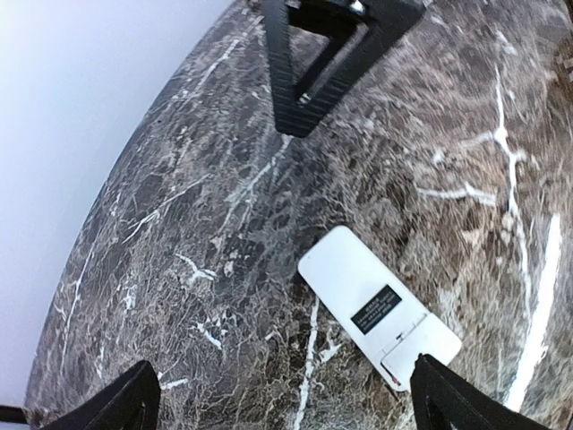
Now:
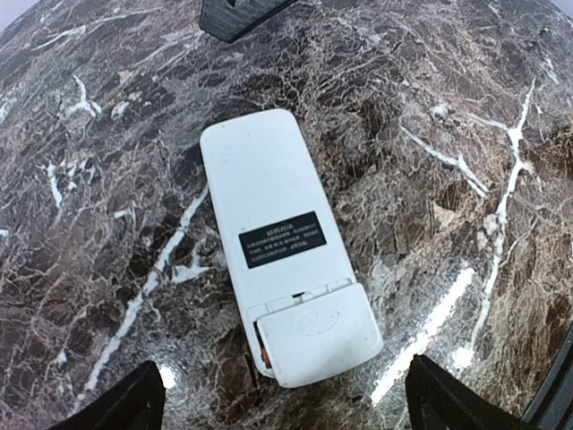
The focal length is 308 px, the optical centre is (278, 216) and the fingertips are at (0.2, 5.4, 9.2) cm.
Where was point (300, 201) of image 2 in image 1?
[376, 282]
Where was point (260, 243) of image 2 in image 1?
[365, 317]
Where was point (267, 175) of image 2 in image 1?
[350, 275]
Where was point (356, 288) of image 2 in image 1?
[430, 316]
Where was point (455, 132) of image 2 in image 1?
[455, 167]
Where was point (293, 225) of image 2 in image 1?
[378, 298]
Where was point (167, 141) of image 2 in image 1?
[276, 278]
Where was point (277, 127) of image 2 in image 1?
[343, 241]
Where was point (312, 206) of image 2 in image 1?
[385, 281]
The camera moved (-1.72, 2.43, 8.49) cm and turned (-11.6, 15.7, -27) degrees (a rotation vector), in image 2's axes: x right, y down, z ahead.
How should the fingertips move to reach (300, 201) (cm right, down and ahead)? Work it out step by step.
In image 1: (376, 282)
Lens distortion: too large to triangulate
Estimated depth ≈ 14.4 cm
Right of the camera = (x - centre x) · depth / focal length = (300 - 278) · 14.4 / 308 = 1.0 cm
Down from the camera = (y - centre y) · depth / focal length = (201 - 216) · 14.4 / 308 = -0.7 cm
Offset = (right, down, depth) - fingertips = (1.0, -0.7, 14.4) - (0.2, 5.4, 9.2) = (0.8, -6.1, 5.2) cm
Would closing now pinch that exact spot? no
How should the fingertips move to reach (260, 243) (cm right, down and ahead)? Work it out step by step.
In image 1: (365, 317)
Lens distortion: too large to triangulate
Estimated depth ≈ 13.7 cm
Right of the camera = (x - centre x) · depth / focal length = (260 - 278) · 13.7 / 308 = -0.8 cm
Down from the camera = (y - centre y) · depth / focal length = (243 - 216) · 13.7 / 308 = 1.2 cm
Offset = (right, down, depth) - fingertips = (-0.8, 1.2, 13.7) - (0.2, 5.4, 9.2) = (-1.0, -4.2, 4.5) cm
Would closing now pinch that exact spot? no
